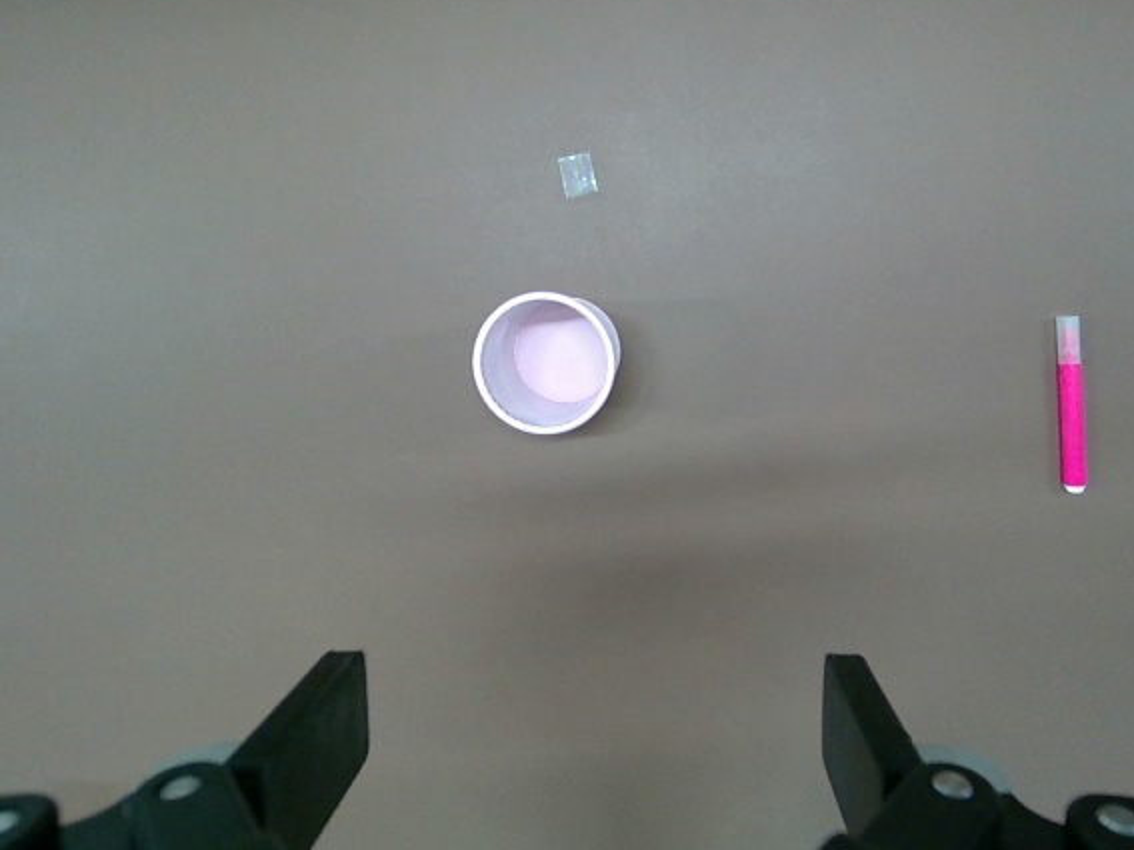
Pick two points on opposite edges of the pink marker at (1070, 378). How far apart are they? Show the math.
Actual size ~ 13.0 cm
Edge pixels: (1068, 316), (1075, 492)
Size in pixels = sqrt((1075 - 1068)**2 + (492 - 316)**2) = 176 px
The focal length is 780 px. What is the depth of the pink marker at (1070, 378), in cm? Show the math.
Depth = focal length * actual size / size in pixels = 780 * 13.0 / 176 = 57.6 cm
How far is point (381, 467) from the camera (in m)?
0.599
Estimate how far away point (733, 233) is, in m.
0.569
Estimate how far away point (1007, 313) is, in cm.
56.6
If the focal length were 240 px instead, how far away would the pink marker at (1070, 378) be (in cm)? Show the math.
Depth = focal length * actual size / size in pixels = 240 * 13.0 / 176 = 17.7 cm
